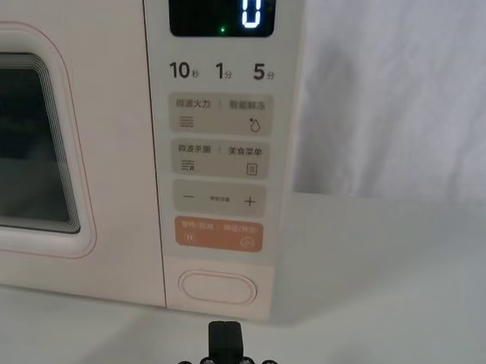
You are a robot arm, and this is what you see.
- The button near [216, 289] length (centimeters)? Roughly is fine.
- 6 cm
- Find the distance between the orange key near [218, 234] and the button near [216, 289]. Give it in centimeters. Roughly is fine.
- 5 cm
- Give an estimate of the overall length of the orange key near [218, 234]. Give it in centimeters. Roughly is fine.
- 6 cm
- Report the depth value at the orange key near [218, 234]. Give it in centimeters. Roughly is fine.
- 23 cm
- How far back from the lens is the button near [216, 289] (centimeters)? Roughly is fine.
- 25 cm
